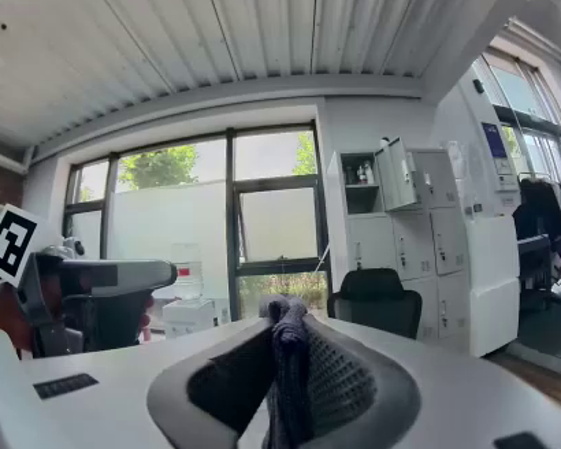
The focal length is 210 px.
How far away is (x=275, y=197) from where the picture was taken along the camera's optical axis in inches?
86.69

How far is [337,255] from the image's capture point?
1.606 meters

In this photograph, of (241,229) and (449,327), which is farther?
(241,229)

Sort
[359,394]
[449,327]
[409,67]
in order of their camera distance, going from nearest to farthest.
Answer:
1. [359,394]
2. [449,327]
3. [409,67]

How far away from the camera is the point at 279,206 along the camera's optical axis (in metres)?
2.196

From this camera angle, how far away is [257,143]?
2.281 metres

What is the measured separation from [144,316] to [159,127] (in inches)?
98.79

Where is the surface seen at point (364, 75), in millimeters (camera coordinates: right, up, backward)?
(898, 1587, -1839)

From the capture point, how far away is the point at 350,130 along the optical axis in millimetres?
1877

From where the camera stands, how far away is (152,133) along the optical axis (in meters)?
2.115

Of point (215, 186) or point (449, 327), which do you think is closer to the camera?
point (449, 327)

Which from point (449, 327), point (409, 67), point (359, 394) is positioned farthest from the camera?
point (409, 67)

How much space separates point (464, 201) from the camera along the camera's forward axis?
1.274 meters

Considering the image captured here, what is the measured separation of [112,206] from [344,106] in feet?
9.923

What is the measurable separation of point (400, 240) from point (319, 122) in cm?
134.8

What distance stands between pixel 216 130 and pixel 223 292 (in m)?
1.803

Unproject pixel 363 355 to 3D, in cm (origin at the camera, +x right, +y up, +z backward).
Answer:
(3.2, -5.2, -7.2)

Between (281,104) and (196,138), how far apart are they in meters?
1.091

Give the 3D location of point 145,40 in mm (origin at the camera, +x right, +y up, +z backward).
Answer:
(-1179, 1570, -1243)

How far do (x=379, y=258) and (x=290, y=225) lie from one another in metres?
1.087

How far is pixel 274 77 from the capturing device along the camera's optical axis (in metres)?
1.878

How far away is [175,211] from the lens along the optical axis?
220.0 centimetres

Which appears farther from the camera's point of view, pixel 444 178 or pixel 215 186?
pixel 215 186
